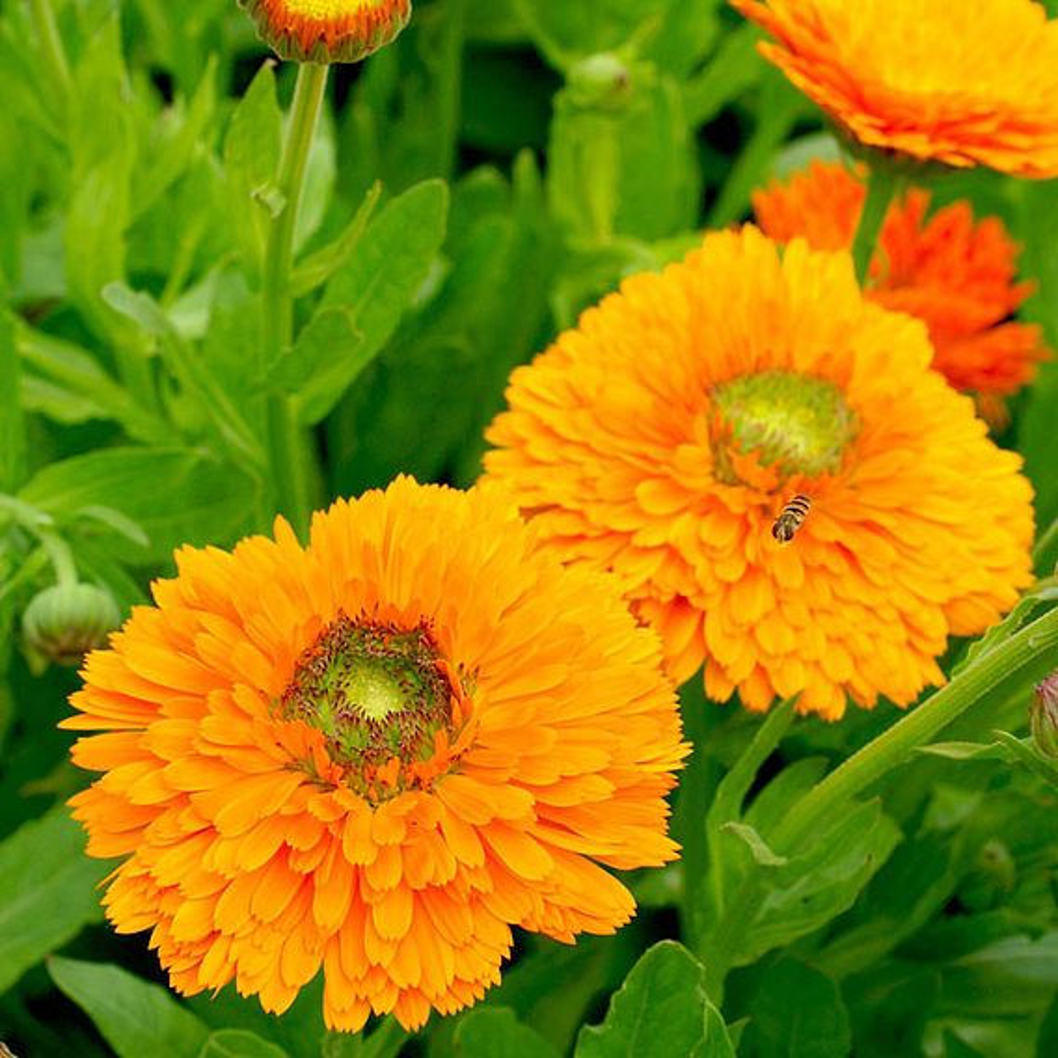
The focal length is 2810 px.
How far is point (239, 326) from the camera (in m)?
0.398
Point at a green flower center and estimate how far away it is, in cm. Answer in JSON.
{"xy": [373, 699], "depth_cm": 32.7}
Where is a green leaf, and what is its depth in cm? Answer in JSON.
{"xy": [371, 295], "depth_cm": 37.7}
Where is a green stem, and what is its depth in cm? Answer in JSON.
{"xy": [284, 298], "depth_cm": 36.1}
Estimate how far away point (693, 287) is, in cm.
36.9
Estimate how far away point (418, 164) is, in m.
0.483
